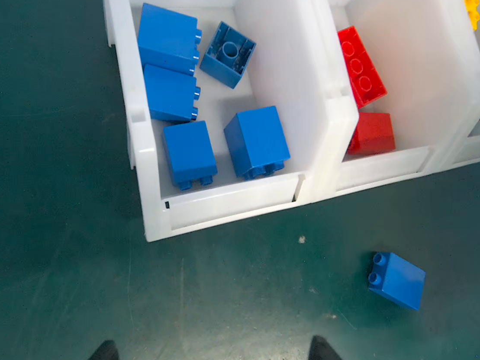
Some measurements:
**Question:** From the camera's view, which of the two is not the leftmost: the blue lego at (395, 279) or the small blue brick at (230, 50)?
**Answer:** the blue lego

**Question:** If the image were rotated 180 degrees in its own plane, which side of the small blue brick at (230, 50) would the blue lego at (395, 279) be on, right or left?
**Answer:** left

